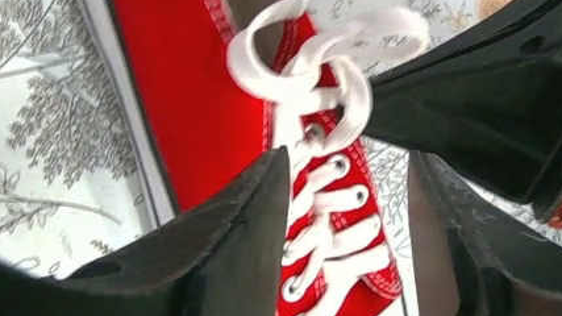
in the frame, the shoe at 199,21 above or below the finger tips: above
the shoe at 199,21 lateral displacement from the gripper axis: left 4.8 cm
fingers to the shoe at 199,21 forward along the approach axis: 5.0 cm
